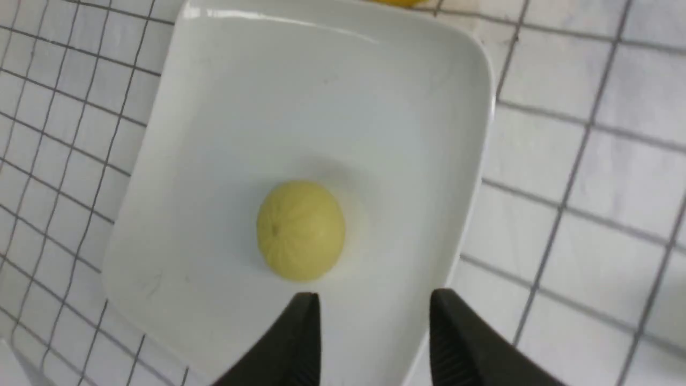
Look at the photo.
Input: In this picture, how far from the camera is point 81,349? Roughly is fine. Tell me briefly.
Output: Point 81,349 sits about 39 centimeters away.
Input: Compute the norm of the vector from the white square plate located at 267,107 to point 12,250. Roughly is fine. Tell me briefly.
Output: Around 30 centimeters.
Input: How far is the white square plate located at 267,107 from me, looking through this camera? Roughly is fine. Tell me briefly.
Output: 33 centimeters from the camera.
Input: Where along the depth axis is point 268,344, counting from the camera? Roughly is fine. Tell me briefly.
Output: Approximately 9 centimeters.
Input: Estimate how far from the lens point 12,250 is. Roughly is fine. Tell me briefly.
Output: That's 45 centimeters.
